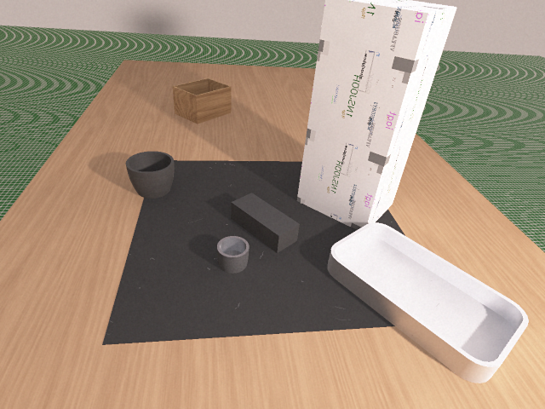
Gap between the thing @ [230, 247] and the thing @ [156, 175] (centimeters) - 13 centimeters
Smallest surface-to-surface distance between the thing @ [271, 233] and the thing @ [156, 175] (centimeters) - 9 centimeters
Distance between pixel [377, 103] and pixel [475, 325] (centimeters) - 22 centimeters
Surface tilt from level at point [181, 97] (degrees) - 90 degrees
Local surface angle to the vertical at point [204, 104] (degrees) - 0 degrees
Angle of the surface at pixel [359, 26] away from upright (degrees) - 0 degrees
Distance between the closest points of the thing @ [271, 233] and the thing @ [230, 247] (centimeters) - 3 centimeters
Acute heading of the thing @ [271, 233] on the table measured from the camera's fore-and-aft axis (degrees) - 48 degrees
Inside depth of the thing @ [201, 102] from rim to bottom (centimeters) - 5 centimeters
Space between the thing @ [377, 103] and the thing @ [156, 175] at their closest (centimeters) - 16 centimeters
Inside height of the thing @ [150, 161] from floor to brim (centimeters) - 4 centimeters
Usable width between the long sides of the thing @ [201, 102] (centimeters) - 6 centimeters
